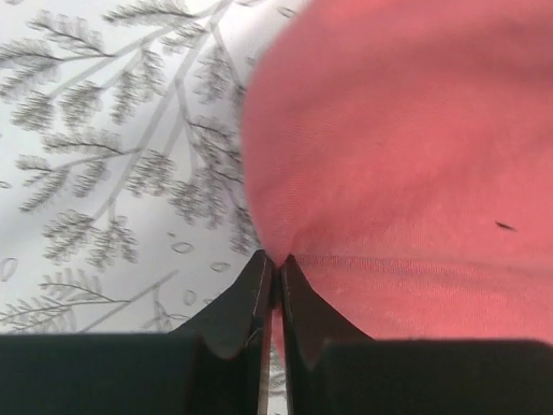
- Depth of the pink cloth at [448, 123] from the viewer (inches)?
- The pink cloth at [448, 123] sits about 5.1 in away.
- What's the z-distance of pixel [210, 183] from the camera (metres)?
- That's 0.142 m.
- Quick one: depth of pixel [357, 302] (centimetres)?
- Around 15.0 cm.
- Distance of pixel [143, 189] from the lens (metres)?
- The camera is 0.144 m from pixel [143, 189].
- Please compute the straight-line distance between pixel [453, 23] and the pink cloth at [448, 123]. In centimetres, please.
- I'd say 2.9 cm.
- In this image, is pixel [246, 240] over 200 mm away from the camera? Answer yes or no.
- No.
